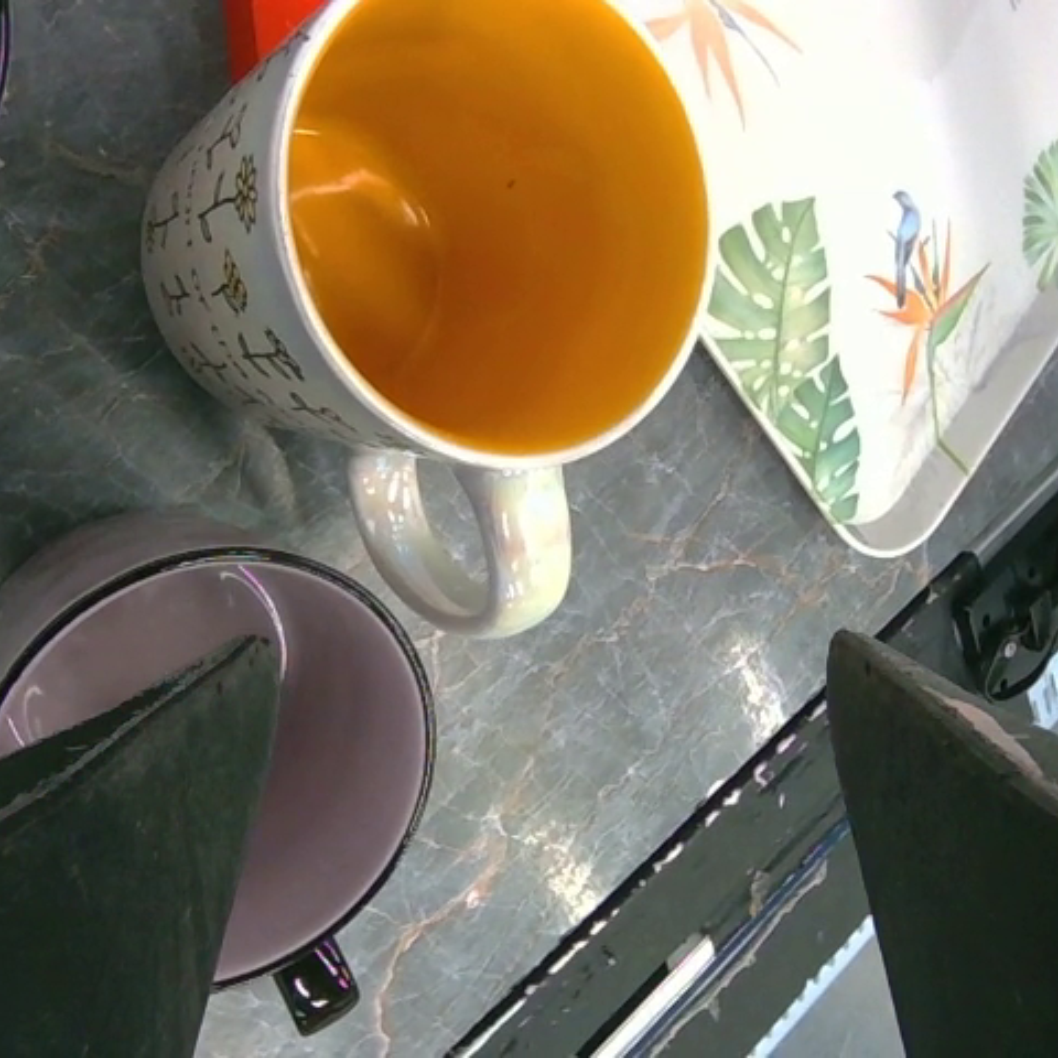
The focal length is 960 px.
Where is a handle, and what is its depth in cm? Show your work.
Location: (314, 981)
Edges: (288, 1003), (350, 970)
Apparent size = √((350 - 288)² + (1003 - 970)²) = 70 px
Real size ≈ 1.5 cm
Depth = focal length · real size / apparent size = 960 · 1.5 / 70 = 20.6 cm
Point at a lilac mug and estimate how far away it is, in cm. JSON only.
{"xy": [106, 574], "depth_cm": 17.1}
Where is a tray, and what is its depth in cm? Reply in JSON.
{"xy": [944, 137], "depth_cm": 38.3}
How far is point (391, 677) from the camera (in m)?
0.206
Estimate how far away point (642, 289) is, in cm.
19.2
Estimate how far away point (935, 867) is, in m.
0.105
